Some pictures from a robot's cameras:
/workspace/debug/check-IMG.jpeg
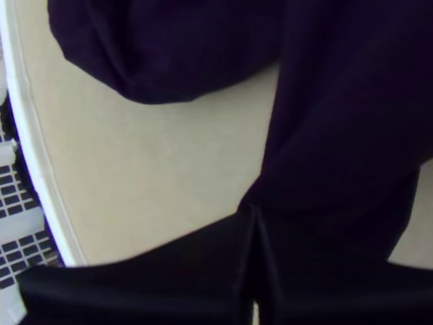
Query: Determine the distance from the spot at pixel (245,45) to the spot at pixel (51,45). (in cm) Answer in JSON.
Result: {"result_cm": 21.1}
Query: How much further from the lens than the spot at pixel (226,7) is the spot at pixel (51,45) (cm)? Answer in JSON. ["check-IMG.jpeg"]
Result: {"result_cm": 12.3}
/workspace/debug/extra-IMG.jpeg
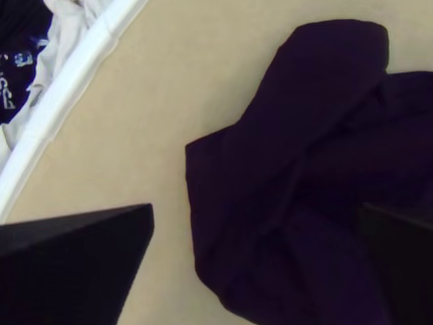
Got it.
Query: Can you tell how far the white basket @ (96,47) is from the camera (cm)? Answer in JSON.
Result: {"result_cm": 25.5}
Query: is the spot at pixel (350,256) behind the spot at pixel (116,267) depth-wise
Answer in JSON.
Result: {"result": true}
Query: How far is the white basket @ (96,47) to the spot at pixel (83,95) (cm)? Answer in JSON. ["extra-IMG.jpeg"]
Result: {"result_cm": 4.2}
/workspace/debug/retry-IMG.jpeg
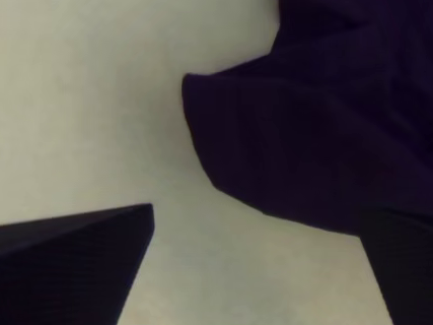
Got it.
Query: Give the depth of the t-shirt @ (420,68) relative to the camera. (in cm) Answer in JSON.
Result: {"result_cm": 16.8}
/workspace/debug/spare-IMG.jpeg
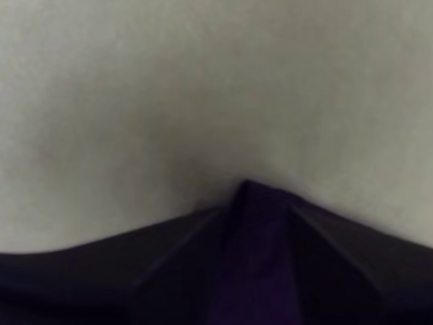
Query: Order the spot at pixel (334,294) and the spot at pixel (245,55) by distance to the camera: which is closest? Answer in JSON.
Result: {"result": "spot at pixel (334,294)"}
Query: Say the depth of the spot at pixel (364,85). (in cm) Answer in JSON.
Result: {"result_cm": 13.2}
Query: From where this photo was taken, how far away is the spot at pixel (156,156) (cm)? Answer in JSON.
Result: {"result_cm": 11.9}
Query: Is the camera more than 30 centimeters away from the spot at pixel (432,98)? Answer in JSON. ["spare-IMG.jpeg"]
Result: {"result": false}
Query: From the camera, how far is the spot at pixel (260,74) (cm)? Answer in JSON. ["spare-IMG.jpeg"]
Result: {"result_cm": 11.9}
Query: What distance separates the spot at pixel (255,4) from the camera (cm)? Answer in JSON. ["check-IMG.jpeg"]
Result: {"result_cm": 16.2}
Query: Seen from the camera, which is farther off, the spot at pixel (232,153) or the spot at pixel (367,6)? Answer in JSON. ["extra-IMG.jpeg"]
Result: {"result": "spot at pixel (367,6)"}
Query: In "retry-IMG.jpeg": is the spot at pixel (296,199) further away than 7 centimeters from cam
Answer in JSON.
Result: {"result": true}
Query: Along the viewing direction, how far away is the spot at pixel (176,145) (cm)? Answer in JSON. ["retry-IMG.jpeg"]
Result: {"result_cm": 18.5}
